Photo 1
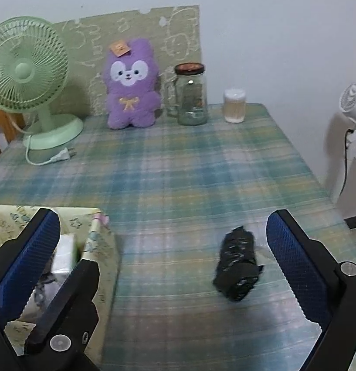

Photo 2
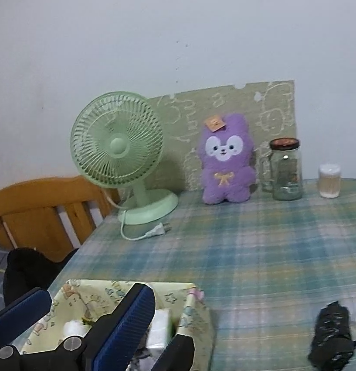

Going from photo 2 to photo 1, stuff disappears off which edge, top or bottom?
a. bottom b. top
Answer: b.
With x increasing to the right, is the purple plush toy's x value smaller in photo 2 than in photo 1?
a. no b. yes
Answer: a.
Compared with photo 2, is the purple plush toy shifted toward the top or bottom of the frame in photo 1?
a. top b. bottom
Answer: a.
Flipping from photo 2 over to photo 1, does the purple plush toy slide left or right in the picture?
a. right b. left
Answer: b.
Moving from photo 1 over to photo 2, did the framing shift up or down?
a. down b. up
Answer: b.
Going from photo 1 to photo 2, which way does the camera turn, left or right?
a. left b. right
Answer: a.
